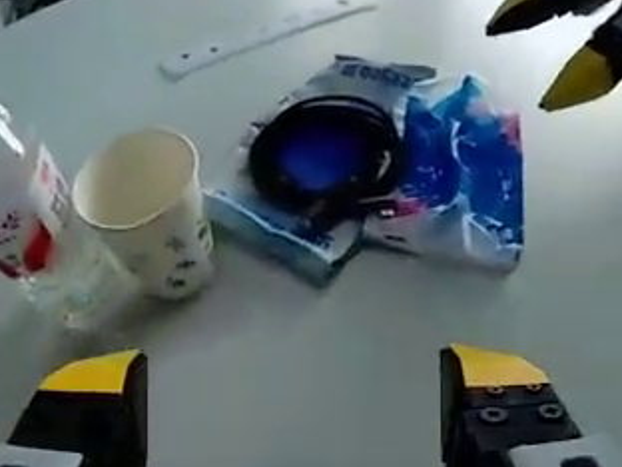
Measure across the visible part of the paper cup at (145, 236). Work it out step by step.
Real size ≈ 9.2 cm
Endpoints: (127, 137), (157, 296)
Size in the image = √((157 − 127)² + (296 − 137)²) = 162 px
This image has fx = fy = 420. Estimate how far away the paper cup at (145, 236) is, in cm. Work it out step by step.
Distance = focal length × real size ÷ size in the image = 420 × 9.2 ÷ 162 = 23.9 cm
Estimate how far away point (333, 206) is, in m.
0.259
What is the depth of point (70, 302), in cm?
20.8
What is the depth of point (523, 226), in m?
0.240
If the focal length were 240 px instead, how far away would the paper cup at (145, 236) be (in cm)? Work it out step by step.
Distance = focal length × real size ÷ size in the image = 240 × 9.2 ÷ 162 = 13.6 cm
